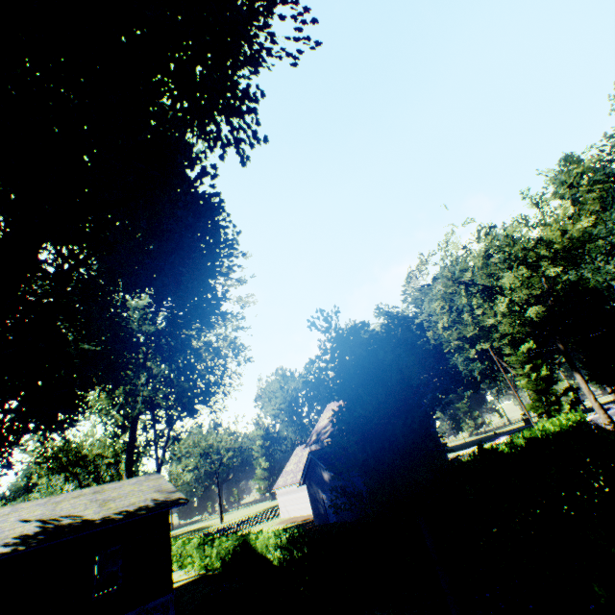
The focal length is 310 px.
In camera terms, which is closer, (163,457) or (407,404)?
(407,404)

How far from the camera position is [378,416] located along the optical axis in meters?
8.51

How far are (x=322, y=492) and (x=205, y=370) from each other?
1517cm

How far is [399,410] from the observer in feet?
30.4

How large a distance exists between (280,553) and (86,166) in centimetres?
1734

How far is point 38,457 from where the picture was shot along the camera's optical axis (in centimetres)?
4534

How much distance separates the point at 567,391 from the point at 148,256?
58.9 meters

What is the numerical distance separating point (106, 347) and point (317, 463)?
20.0m

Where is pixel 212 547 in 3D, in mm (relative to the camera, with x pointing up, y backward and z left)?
(-17043, -21859, 6729)

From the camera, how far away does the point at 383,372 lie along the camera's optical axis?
10297 mm

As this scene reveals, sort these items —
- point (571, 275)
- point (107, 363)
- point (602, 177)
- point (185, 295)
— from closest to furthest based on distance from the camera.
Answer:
point (185, 295) → point (107, 363) → point (602, 177) → point (571, 275)

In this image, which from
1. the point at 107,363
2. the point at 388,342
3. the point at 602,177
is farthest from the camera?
the point at 602,177

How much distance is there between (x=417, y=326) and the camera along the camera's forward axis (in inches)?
2972

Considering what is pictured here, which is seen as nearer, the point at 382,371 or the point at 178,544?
the point at 382,371

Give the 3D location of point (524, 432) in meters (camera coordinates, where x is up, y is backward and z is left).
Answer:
(-9.26, -22.72, -16.01)

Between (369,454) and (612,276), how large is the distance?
5869 cm

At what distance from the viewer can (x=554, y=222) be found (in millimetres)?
27219

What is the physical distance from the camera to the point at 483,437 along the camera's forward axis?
78.9 metres

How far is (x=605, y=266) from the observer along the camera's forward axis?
159 feet

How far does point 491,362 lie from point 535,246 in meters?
43.3

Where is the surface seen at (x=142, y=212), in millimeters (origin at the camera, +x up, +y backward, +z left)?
(3340, -10852, 5816)

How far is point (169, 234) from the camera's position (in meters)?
12.2
